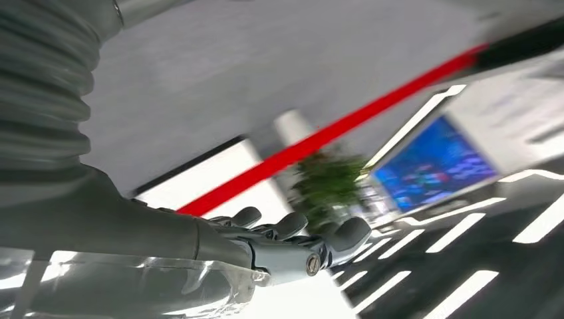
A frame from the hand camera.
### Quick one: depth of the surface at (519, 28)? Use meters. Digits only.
0.687

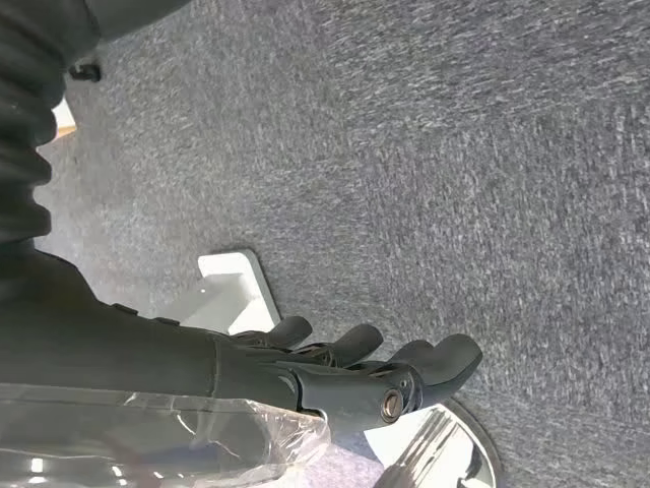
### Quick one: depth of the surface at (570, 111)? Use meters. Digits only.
0.556

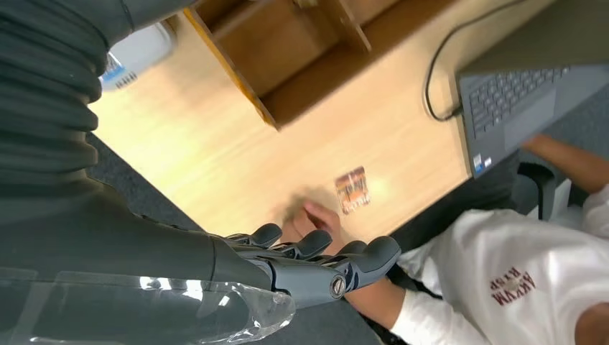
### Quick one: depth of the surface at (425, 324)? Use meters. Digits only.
0.656

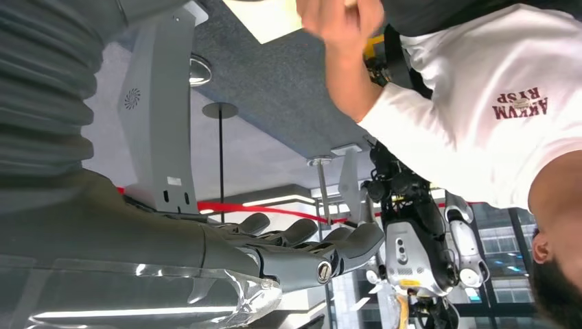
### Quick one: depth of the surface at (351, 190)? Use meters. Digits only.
3.586

